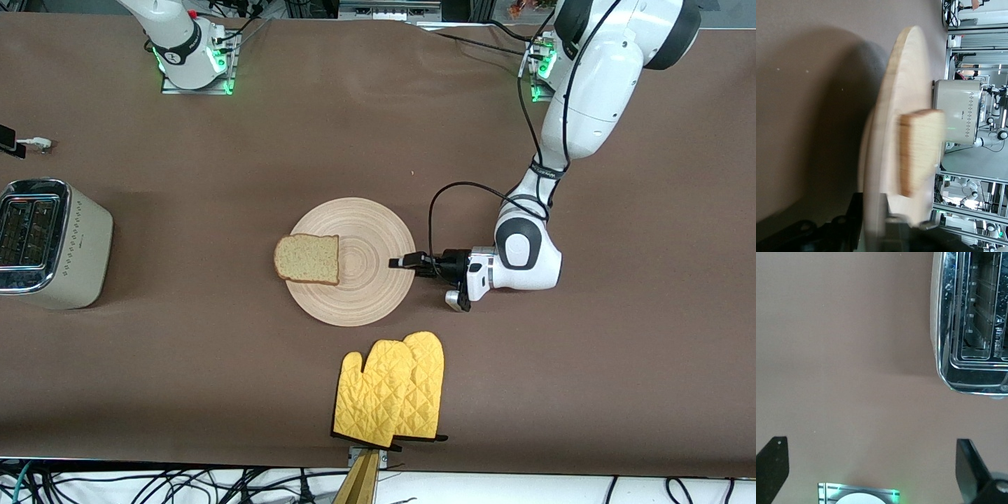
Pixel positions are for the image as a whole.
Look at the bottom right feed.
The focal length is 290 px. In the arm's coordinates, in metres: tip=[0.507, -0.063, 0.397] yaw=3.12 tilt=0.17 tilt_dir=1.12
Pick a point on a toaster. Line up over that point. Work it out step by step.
Toaster: at (1001, 295)
Going straight down, the gripper lands at: (901, 315)
Error right in the picture ~ 0.131 m
Error up in the picture ~ 0.061 m
Picture right, in the arm's axes = (cos(yaw), sin(yaw)) = (cos(3.12), sin(3.12)) = (-1.000, 0.022)
Picture up, in the arm's axes = (-sin(yaw), cos(yaw)) = (-0.022, -1.000)
Move = error right * picture right + error up * picture up = 0.131 * (-1.000, 0.022) + 0.061 * (-0.022, -1.000) = (-0.132, -0.058) m
Target = tip + move = (0.507, -0.063) + (-0.132, -0.058) = (0.375, -0.121) m
Length of the move = sqrt((-0.132)**2 + (-0.058)**2) = 0.144 m
Already lined up (within 0.02 m)? 0.144 >= 0.02, so no
